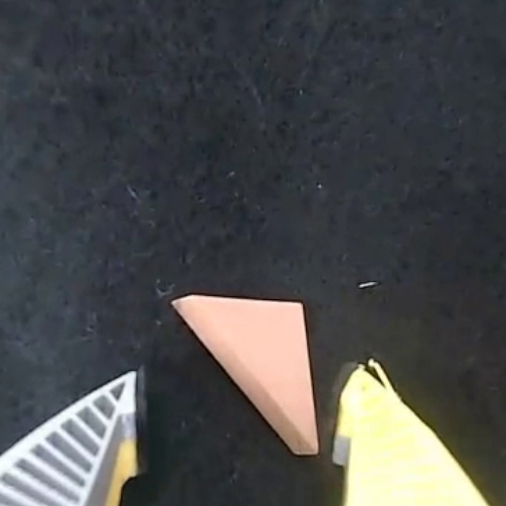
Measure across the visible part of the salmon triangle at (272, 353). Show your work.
True span: about 2.3 cm
Opposite edges: (237, 383), (305, 327)
Apparent span = sqrt((305 - 237)^2 + (383 - 327)^2) = 88 px
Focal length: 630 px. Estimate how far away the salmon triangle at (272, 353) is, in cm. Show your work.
Distance from the camera = focal length * true span / apparent span = 630 * 2.3 / 88 = 16.5 cm
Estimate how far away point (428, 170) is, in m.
0.17
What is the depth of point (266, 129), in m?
0.17
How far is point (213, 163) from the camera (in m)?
0.17
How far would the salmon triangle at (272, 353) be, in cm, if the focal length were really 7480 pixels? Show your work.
Distance from the camera = focal length * true span / apparent span = 7480 * 2.3 / 88 = 195.5 cm
